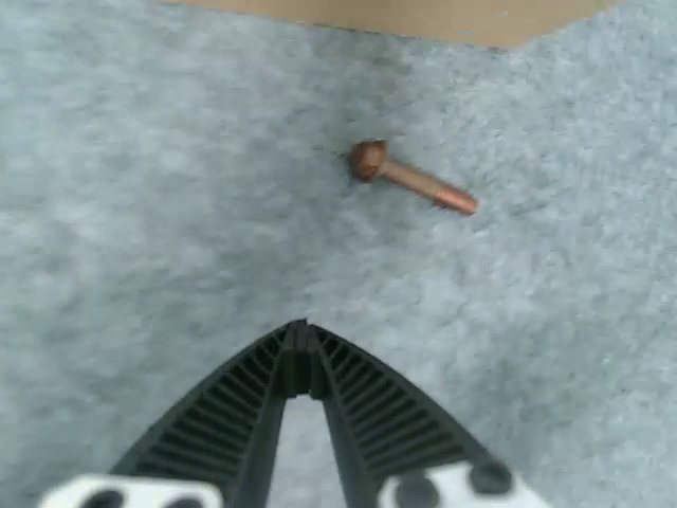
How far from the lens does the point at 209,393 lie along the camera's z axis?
0.313 ft

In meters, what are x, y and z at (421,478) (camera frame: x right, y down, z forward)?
(0.013, 0.034, 0.073)

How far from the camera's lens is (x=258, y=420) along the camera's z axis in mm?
89

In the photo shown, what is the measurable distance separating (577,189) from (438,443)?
251mm

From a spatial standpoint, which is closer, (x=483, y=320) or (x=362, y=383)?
(x=362, y=383)

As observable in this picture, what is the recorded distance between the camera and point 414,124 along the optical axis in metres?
0.242

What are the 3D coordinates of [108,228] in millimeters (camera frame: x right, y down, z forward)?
(-91, -10, 192)

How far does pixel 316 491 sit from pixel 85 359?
0.414 feet

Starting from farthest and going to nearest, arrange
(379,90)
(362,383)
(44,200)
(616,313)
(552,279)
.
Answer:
(616,313) → (552,279) → (379,90) → (44,200) → (362,383)

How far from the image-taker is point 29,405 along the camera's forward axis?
7.31 inches

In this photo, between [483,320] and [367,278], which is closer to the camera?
[367,278]

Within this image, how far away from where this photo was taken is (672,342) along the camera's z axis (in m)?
0.333

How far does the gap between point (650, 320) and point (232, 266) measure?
0.925 feet

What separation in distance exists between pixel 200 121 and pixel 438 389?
182 millimetres

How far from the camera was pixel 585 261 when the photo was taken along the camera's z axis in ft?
0.966

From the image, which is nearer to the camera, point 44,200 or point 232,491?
point 232,491

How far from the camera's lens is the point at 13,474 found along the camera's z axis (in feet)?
0.607

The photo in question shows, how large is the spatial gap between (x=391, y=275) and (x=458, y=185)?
0.061 meters

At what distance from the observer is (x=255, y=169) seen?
213 millimetres

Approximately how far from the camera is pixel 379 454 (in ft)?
0.265

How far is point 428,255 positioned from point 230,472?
187mm

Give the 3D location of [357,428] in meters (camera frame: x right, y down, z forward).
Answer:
(0.004, 0.032, 0.087)

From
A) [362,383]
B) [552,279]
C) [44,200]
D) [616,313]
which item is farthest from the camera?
[616,313]
